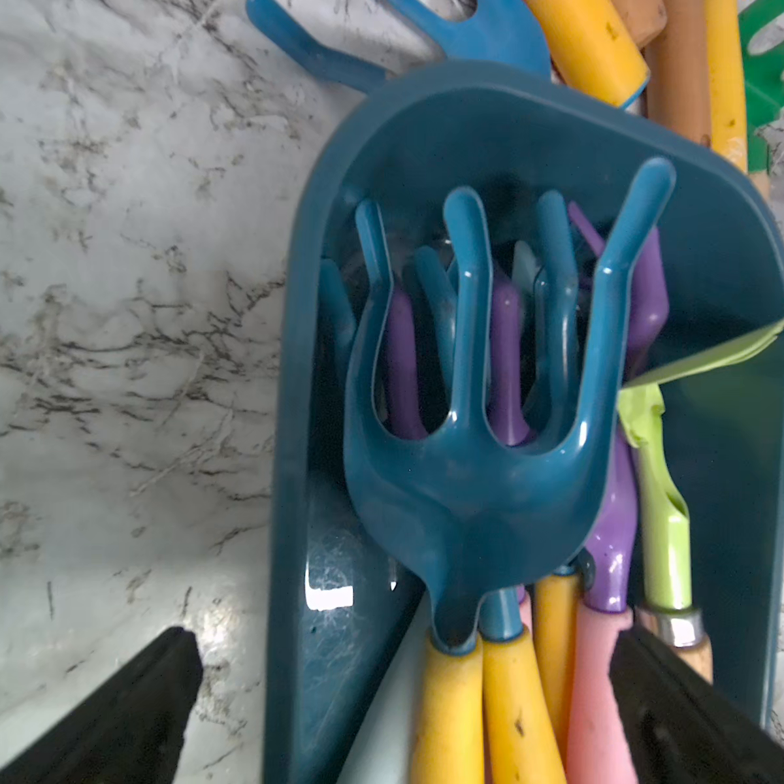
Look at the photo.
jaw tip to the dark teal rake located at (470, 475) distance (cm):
4.2
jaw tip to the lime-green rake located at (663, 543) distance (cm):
9.0
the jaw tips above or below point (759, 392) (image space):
below
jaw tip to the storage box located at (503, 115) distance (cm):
11.6
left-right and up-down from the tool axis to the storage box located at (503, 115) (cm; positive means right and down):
(2.5, -9.7)
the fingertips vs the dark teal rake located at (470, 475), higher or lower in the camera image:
lower
